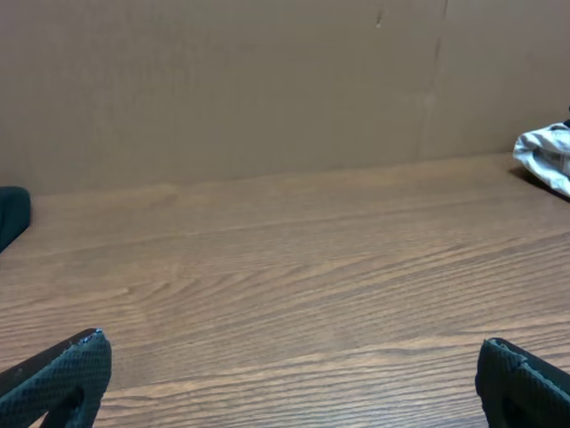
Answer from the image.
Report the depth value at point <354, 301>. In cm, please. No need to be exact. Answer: Approximately 36 cm.
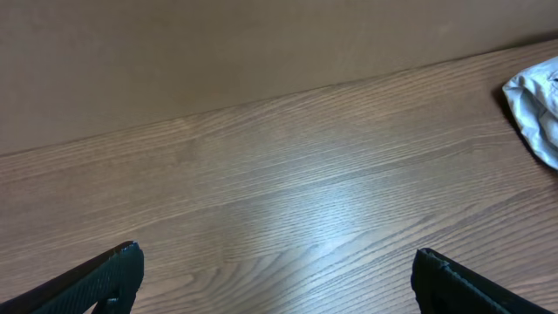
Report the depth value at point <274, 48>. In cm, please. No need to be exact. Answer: Approximately 36 cm.
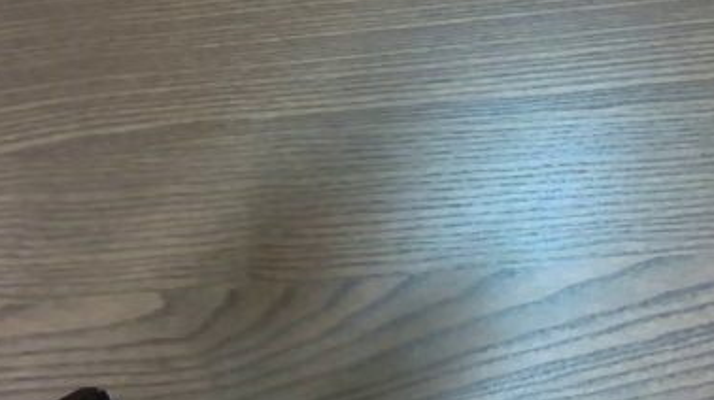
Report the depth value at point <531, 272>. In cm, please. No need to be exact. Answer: Approximately 32 cm.
